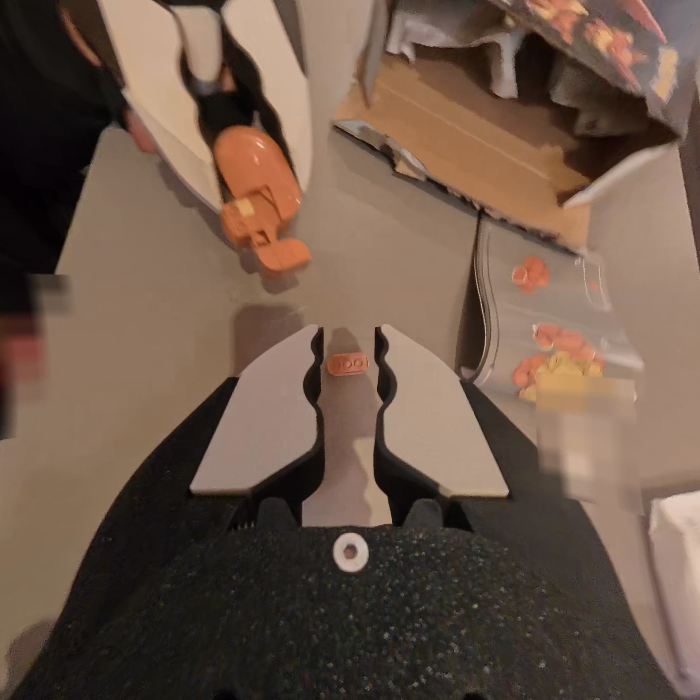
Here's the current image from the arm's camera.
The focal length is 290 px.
<question>Farther one, point (676, 191) or the table @ (151, 341)?
[1] point (676, 191)
[2] the table @ (151, 341)</question>
<answer>1</answer>
<question>Quick one: depth of point (7, 144)?
[1] 23.1 cm
[2] 11.6 cm</question>
<answer>1</answer>
<question>Work out how far point (290, 145) is from the camera's viewpoint.
[1] 14.4 cm
[2] 8.6 cm</question>
<answer>1</answer>
<question>How far is it from the table @ (151, 341) over to point (290, 145)?
[1] 15.5 cm
[2] 43.3 cm
[3] 25.9 cm</question>
<answer>1</answer>
